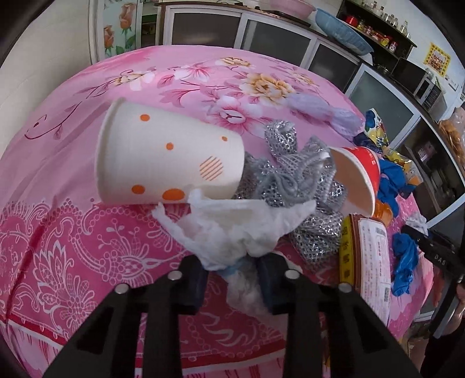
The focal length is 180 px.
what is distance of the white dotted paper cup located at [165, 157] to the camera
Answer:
8.6 centimetres
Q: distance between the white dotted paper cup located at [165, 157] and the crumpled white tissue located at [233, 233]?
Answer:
5.2 centimetres
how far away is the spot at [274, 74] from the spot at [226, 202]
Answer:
40.3 centimetres
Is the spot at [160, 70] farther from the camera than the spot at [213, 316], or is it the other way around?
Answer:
The spot at [160, 70]
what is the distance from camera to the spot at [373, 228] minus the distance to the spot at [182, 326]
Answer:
2.1 centimetres
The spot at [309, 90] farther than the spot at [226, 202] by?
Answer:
25.0 centimetres
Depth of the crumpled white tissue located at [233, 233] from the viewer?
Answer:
9.1 centimetres
